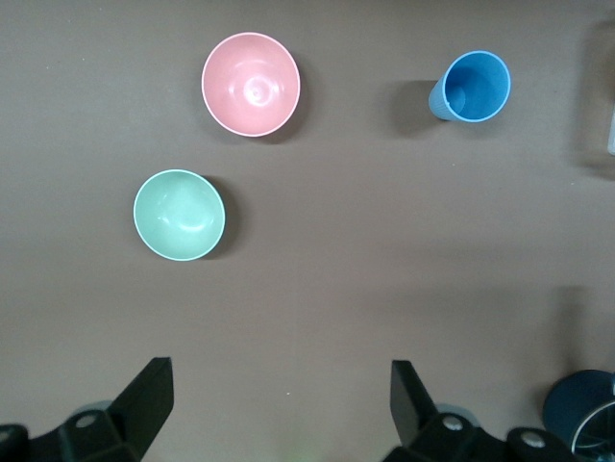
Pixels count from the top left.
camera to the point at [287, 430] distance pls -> 667 millimetres
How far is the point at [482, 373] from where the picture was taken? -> 637 millimetres
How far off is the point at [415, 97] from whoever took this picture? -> 553 millimetres
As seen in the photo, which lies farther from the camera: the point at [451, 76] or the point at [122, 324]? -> the point at [122, 324]
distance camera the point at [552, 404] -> 626 millimetres
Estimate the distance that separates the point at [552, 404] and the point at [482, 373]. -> 124 millimetres
